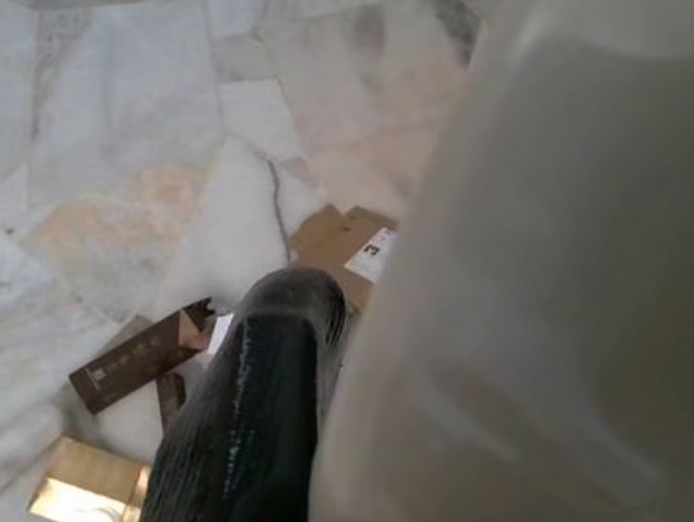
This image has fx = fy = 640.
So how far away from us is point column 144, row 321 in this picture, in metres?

0.825 metres

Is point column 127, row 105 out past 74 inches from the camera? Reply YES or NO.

NO

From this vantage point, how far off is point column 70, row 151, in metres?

0.961 metres

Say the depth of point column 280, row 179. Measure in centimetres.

98.1 centimetres

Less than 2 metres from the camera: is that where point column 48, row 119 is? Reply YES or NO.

YES

